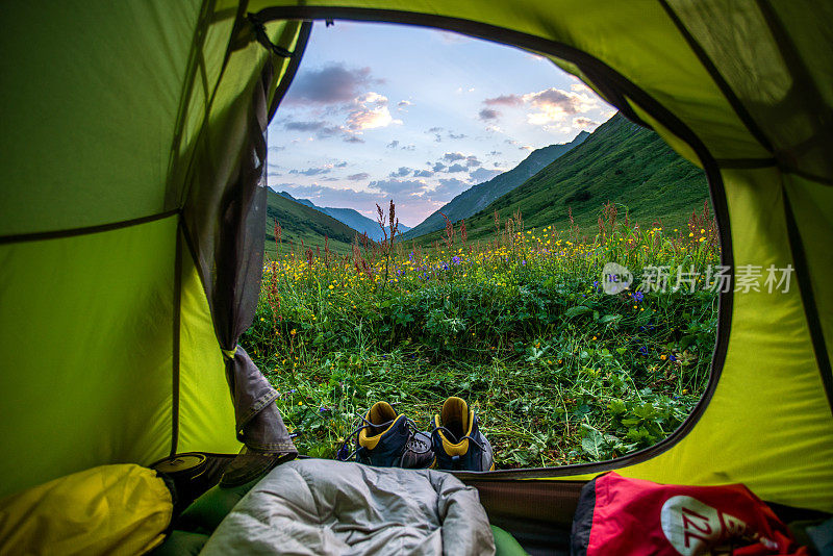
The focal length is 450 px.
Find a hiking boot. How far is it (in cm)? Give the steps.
Position in the image: (390, 440)
Endpoints: (356, 429), (433, 456)
Span in the image = sqrt((433 - 356)**2 + (456 - 429)**2) = 82 px
True span ~ 17.0 cm
Distance from the camera = focal length * true span / span in the image = 450 * 17.0 / 82 = 93.3 cm
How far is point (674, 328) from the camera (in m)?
1.28
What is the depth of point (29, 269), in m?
0.72
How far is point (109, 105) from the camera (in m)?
0.71
